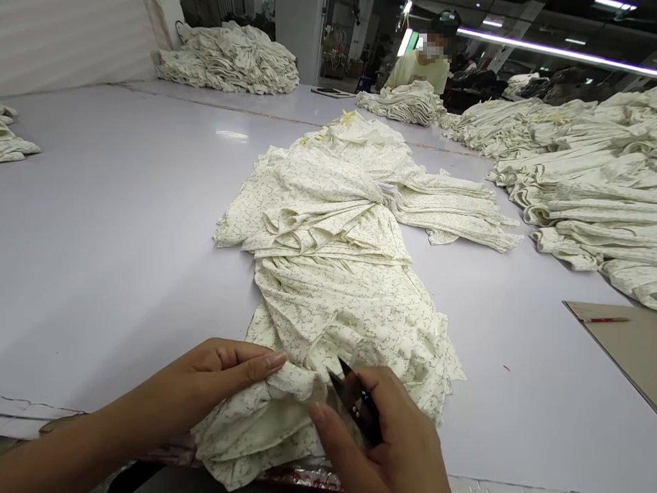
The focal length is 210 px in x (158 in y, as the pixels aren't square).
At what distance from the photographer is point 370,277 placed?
0.28m

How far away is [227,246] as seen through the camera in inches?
14.01

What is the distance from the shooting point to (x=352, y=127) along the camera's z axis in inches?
16.33

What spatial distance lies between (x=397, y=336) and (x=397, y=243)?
0.663ft

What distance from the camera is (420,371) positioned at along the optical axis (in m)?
0.19

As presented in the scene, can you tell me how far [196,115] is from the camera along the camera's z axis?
1.32 metres

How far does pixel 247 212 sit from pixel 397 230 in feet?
0.82

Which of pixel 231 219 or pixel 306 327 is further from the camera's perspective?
pixel 231 219

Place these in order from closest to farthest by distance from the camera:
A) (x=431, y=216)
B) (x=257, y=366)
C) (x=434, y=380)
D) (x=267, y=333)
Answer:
(x=257, y=366) < (x=434, y=380) < (x=267, y=333) < (x=431, y=216)

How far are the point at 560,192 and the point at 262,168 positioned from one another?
74.8 cm

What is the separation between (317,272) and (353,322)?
0.09 metres

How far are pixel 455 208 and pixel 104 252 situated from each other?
661mm

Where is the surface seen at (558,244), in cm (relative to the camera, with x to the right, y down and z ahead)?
(50.9, -0.6, 46.9)

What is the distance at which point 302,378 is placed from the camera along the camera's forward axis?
16.2cm

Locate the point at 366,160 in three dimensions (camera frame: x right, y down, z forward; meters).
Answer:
(0.074, -0.221, 0.413)

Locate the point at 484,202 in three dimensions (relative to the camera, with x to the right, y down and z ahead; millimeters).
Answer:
(392, -145, 535)

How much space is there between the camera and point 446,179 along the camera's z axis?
0.52m

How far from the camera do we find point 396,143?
44.8 centimetres

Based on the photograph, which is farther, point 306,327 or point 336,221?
point 336,221

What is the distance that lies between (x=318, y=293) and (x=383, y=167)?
35.3 cm

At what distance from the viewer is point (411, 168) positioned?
47.5 cm

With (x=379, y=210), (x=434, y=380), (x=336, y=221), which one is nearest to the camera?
(x=434, y=380)

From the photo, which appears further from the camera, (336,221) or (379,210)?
(379,210)
